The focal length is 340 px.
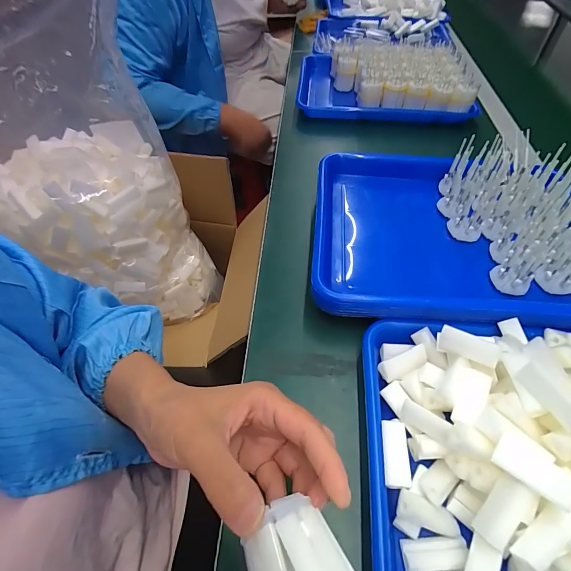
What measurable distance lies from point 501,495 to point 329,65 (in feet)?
2.607

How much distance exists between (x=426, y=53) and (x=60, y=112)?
2.280 ft

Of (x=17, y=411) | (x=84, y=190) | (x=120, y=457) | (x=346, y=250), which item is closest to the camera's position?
(x=17, y=411)

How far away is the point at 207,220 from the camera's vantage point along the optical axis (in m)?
0.780

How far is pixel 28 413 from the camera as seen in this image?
212 mm

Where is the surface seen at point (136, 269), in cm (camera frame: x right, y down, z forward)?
(-23.3, -2.7, 55.6)

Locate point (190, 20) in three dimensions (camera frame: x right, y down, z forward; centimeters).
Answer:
(-22.3, -63.3, 81.3)

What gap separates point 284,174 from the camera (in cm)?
53.4

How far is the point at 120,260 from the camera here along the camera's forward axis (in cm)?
53.4

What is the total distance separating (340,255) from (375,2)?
0.943m

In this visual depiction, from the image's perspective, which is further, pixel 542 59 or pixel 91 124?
pixel 542 59

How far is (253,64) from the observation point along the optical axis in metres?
0.985

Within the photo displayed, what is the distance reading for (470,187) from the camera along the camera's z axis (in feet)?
1.379

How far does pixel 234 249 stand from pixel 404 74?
485 mm

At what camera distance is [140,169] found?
0.543m

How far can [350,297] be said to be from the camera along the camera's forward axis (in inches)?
12.92

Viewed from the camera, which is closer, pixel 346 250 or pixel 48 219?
pixel 346 250

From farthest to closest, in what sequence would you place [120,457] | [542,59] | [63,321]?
1. [542,59]
2. [63,321]
3. [120,457]

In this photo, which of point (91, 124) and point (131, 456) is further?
point (91, 124)

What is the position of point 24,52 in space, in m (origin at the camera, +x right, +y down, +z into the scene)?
(-0.378, -0.341, 0.514)

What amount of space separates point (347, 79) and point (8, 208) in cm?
61.9

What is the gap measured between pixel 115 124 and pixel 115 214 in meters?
0.238

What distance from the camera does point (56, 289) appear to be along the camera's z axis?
30.8cm
